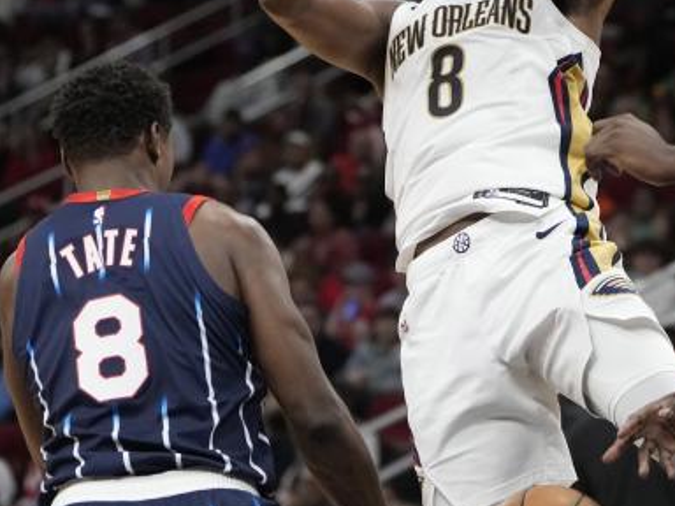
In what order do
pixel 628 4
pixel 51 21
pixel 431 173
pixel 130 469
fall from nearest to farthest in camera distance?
pixel 130 469
pixel 431 173
pixel 628 4
pixel 51 21

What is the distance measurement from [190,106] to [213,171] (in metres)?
2.99

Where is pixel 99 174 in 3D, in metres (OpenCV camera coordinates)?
(-0.53, -0.17, 5.39)

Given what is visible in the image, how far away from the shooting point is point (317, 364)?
5.28 m

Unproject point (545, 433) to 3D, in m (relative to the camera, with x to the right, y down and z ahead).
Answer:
(0.51, 0.44, 5.88)

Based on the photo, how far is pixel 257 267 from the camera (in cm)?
516

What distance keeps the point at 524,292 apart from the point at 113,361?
43.9 inches

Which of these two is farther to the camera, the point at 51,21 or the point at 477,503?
the point at 51,21

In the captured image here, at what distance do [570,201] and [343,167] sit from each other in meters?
12.3

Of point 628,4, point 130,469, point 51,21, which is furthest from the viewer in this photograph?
point 51,21

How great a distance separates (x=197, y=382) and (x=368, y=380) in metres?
10.6

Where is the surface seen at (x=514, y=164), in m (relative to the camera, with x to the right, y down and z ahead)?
(0.44, -0.22, 5.91)

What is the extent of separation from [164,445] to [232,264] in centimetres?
42

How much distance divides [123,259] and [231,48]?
1793 cm

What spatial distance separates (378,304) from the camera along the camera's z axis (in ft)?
53.9

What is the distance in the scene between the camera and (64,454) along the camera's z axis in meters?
5.18

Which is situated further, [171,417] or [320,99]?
[320,99]

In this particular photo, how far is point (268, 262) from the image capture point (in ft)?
17.0

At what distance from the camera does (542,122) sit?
600cm

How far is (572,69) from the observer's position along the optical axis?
611 centimetres

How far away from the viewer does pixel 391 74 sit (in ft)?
20.5

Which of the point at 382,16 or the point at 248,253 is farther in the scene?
the point at 382,16

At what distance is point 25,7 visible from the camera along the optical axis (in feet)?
79.4
